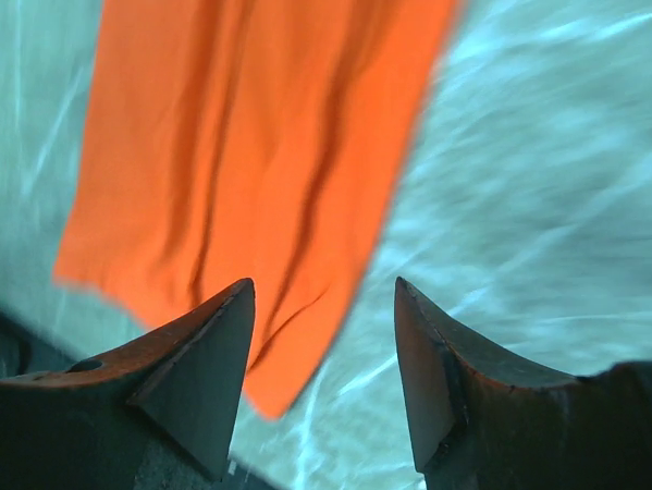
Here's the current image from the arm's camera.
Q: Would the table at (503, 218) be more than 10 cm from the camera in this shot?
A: Yes.
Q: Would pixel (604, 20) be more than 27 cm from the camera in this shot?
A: No.
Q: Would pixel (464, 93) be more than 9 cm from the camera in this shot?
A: Yes.
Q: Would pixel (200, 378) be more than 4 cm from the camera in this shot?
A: Yes.
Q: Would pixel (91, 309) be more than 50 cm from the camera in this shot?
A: No.
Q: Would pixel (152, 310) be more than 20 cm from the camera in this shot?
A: Yes.
